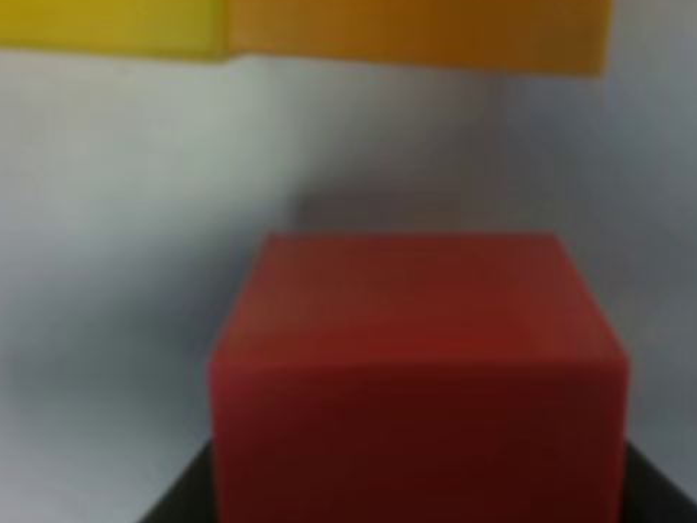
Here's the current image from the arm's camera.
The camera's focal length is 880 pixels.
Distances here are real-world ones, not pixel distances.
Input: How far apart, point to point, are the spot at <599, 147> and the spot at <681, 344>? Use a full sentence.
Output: distance from the spot at <599, 147> to the spot at <681, 344> is roughly 1.4 in
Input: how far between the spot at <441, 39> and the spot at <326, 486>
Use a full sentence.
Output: The estimated distance from the spot at <326, 486> to the spot at <441, 39> is 1.9 in.
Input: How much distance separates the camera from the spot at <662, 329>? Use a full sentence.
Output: Relative to the camera, the spot at <662, 329> sits at a depth of 5.5 in.
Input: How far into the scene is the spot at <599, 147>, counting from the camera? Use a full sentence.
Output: The spot at <599, 147> has a depth from the camera of 5.2 in.
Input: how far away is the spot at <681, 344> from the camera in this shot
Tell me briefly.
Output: The scene depth at the spot at <681, 344> is 5.5 in.
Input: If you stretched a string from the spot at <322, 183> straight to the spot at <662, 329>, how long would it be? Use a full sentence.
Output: A straight line from the spot at <322, 183> to the spot at <662, 329> would be 2.3 in long.
